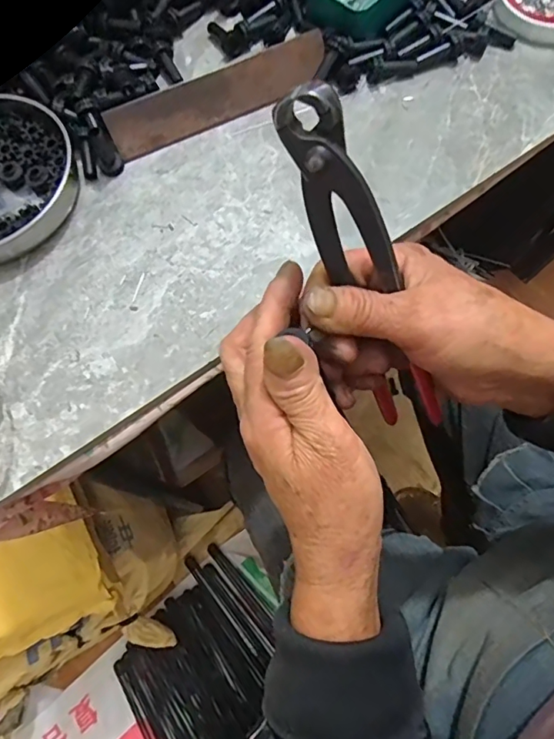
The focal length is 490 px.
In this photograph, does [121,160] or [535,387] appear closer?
[535,387]

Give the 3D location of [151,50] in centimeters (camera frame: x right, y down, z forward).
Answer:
(-10.6, -27.1, 41.6)

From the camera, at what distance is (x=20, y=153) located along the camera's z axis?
38.3 centimetres

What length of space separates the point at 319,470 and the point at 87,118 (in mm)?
331

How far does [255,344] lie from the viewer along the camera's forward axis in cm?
23.7

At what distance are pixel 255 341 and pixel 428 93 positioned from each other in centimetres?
29.4

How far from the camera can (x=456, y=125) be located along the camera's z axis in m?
0.380

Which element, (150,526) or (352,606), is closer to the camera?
(352,606)

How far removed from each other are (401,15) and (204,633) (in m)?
1.024

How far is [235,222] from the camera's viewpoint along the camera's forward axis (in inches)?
14.20

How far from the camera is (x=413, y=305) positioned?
0.223 meters

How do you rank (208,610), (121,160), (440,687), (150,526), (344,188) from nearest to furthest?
1. (344,188)
2. (440,687)
3. (121,160)
4. (150,526)
5. (208,610)

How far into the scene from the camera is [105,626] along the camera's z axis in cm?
88.5

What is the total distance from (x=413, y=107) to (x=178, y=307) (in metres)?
0.249

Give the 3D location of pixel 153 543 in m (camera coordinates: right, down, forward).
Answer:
(-0.223, 0.315, 0.883)

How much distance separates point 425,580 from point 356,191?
13.89 inches

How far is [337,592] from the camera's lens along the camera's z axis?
221 millimetres

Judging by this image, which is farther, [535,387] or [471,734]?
[471,734]

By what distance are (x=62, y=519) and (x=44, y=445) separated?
0.458 feet

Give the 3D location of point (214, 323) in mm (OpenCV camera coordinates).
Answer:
(-43, -31, 332)

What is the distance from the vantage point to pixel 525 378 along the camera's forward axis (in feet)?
0.762

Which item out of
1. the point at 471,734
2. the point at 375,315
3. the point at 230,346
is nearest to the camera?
the point at 375,315

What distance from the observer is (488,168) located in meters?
0.362
